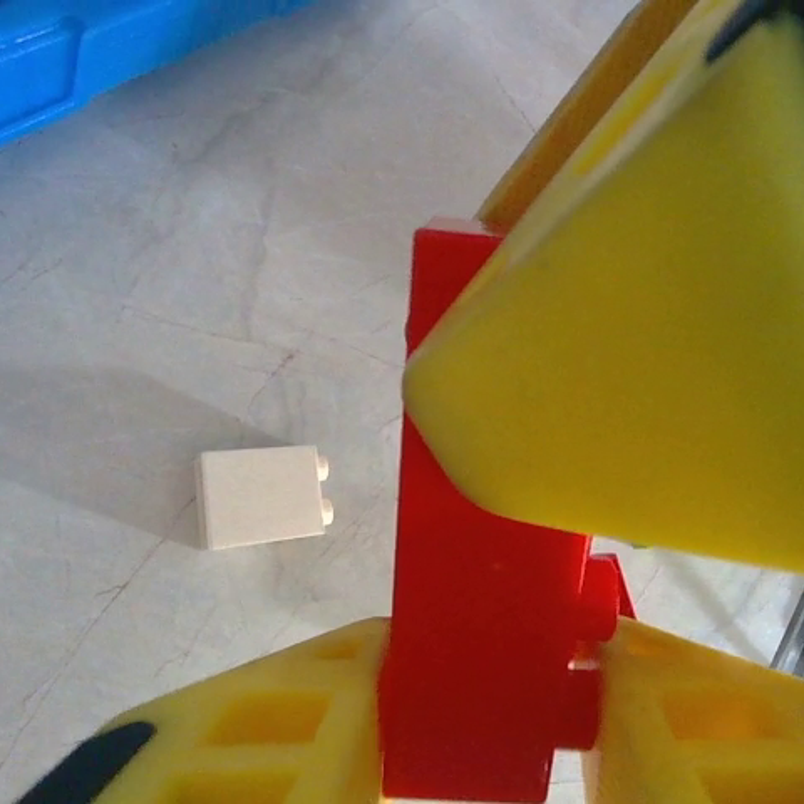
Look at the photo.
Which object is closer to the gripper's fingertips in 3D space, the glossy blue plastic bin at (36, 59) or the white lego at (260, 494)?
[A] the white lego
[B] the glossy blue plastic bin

A

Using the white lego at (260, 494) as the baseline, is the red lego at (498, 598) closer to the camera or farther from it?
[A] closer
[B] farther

A

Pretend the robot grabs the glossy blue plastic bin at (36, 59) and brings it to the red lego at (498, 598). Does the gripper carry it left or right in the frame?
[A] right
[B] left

A

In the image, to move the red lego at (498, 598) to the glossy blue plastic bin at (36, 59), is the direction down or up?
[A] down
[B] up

B

